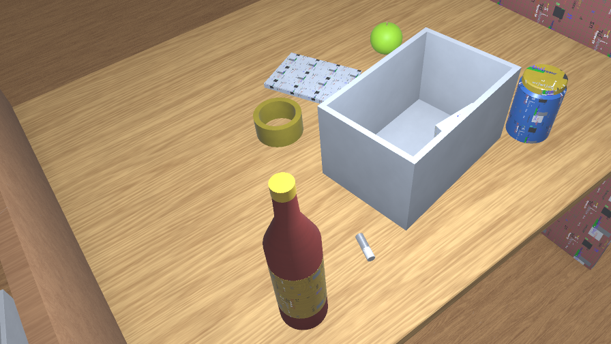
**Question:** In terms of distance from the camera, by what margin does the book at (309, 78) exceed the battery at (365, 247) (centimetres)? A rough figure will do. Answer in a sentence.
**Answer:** Measured from the camera, the book at (309, 78) sits behind the battery at (365, 247) by 31 cm.

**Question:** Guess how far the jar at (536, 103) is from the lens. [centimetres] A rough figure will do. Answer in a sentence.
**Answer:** The estimated depth of the jar at (536, 103) from the camera is 89 cm.

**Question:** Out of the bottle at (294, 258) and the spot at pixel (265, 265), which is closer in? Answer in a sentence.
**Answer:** In the depth comparison of the bottle at (294, 258) and the spot at pixel (265, 265), the closer one is the bottle at (294, 258).

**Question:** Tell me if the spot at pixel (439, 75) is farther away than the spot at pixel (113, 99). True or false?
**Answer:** False

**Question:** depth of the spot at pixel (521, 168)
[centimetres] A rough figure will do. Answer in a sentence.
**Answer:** The distance from the camera to the spot at pixel (521, 168) is 92 cm.

